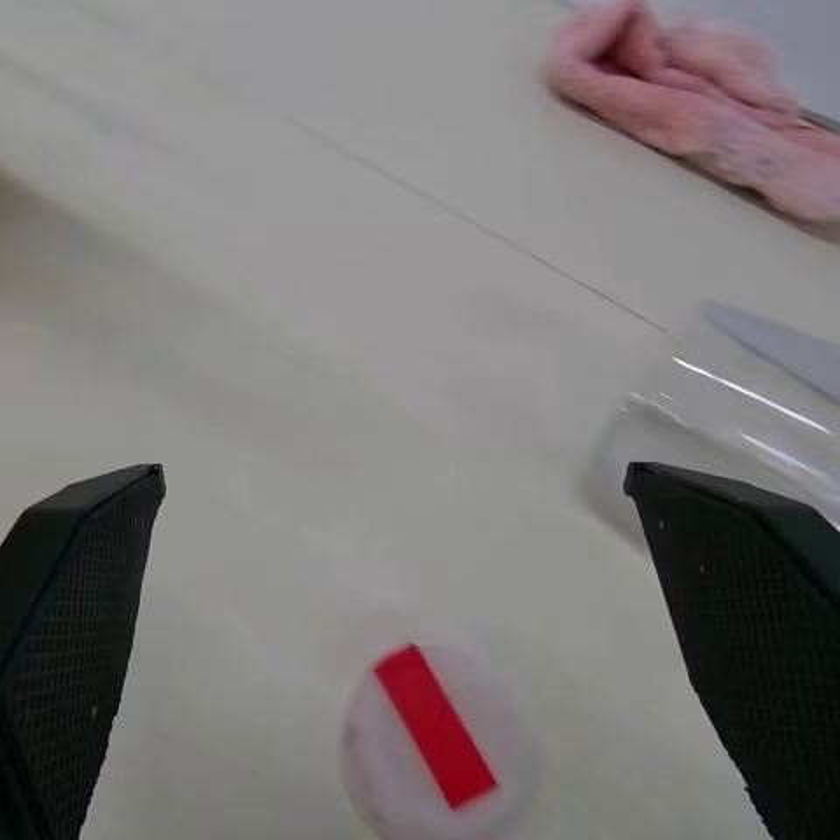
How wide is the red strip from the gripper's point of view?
0.4 in
